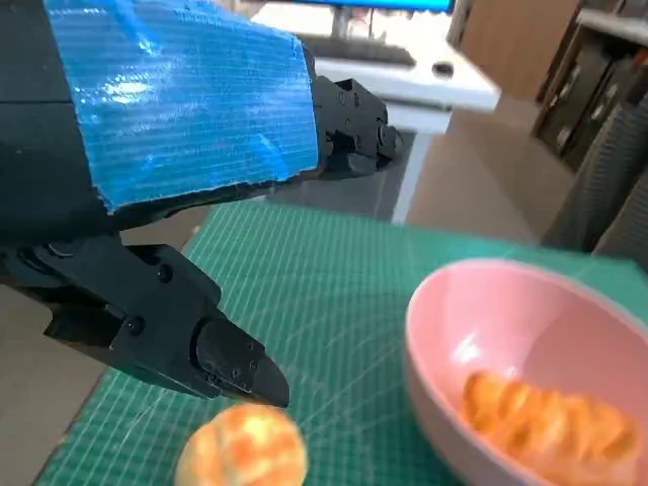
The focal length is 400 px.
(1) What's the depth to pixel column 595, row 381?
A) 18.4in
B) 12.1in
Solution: B
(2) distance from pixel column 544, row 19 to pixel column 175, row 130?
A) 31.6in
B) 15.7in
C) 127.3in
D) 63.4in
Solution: C
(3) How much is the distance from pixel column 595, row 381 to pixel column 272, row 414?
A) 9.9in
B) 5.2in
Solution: A
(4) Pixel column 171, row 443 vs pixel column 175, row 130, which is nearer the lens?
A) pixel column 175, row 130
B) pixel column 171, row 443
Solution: A
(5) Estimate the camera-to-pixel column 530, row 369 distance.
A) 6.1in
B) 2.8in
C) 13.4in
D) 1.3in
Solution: C
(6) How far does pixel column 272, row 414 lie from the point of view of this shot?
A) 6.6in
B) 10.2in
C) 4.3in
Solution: B
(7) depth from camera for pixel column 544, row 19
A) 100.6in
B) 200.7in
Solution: A
